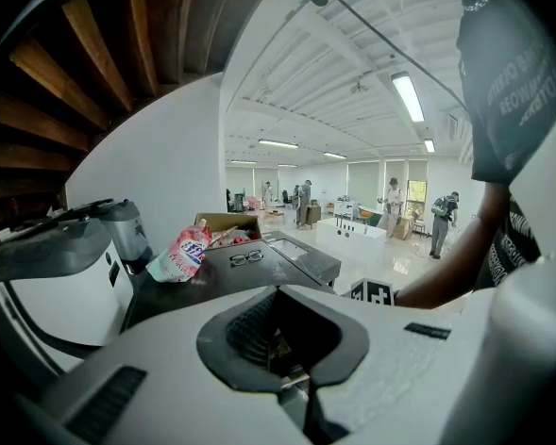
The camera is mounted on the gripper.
Question: the depth at the point at (252, 130)? Give it in meters. Return JSON.
Answer: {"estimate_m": 3.28}

Question: Depth estimate for the point at (215, 197), please. Give it in meters. Return JSON.
Answer: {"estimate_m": 1.51}

Question: Which of the point at (283, 243) or the hall near (390, 198) is the shorter distance from the camera? Return JSON.
Answer: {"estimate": "point at (283, 243)"}

Question: Depth order question: does the point at (211, 170) come after the point at (307, 158) going away from the camera? Return JSON.
Answer: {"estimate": false}

Question: Estimate the depth separation of the point at (224, 269) relative to the point at (370, 288). Give it in meters. Return JSON.
Answer: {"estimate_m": 0.30}

Question: Roughly how far is the hall near (390, 198) from the point at (224, 269) in the actual scene? Give it in meters. Return JSON.
Answer: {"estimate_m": 4.16}

